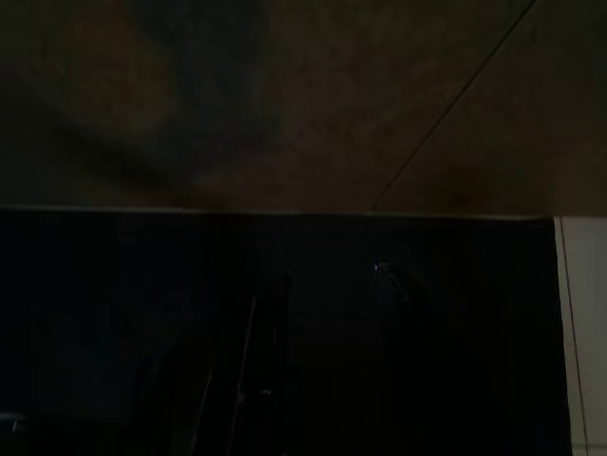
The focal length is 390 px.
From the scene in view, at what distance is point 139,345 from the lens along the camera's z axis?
0.674 m

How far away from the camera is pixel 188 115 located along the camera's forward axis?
32.0 cm

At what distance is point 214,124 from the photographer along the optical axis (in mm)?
336

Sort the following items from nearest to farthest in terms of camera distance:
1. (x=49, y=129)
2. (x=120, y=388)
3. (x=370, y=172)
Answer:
(x=49, y=129) < (x=370, y=172) < (x=120, y=388)

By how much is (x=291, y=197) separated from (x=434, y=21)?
0.359m

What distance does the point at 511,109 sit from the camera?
310mm

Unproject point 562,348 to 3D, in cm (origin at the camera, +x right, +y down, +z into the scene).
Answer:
(47.0, 23.0, 68.7)

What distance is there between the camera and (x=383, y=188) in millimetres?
513

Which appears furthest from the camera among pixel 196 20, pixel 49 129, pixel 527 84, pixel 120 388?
pixel 120 388

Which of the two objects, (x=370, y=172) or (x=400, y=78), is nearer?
(x=400, y=78)

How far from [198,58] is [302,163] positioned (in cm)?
19.3

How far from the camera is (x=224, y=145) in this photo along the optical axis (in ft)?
1.236

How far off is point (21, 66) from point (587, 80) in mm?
391

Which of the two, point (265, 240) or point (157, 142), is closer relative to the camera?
point (157, 142)

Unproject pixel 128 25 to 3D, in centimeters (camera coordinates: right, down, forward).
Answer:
(-10.0, -11.3, 22.1)

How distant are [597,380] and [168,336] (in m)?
0.762

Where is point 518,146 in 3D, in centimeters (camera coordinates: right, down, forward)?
(21.4, -7.3, 37.9)

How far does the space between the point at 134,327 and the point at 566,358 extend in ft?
2.546

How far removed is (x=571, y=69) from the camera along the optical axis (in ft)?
0.849

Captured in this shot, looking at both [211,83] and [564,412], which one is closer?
[211,83]

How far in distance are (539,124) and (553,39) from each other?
12.1 centimetres

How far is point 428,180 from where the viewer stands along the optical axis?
0.481 meters

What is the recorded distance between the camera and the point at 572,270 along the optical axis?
2.325 ft
